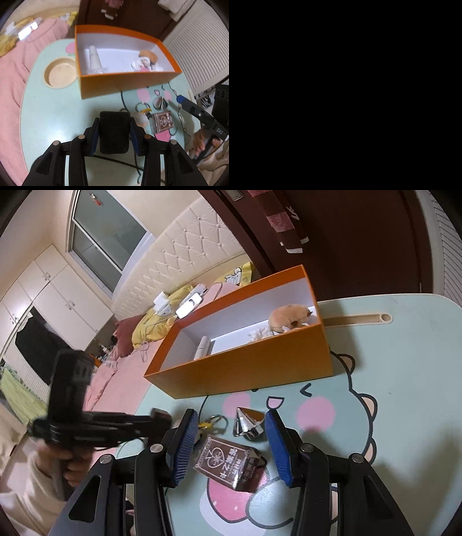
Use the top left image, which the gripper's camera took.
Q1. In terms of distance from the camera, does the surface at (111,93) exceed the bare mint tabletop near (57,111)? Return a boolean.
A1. True

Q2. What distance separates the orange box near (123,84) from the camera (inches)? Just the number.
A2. 5.5

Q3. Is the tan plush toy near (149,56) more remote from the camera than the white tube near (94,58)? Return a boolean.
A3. True

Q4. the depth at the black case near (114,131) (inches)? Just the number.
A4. 4.0

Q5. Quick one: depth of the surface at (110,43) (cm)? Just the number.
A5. 18.3

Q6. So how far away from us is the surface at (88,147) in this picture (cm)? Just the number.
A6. 6.5

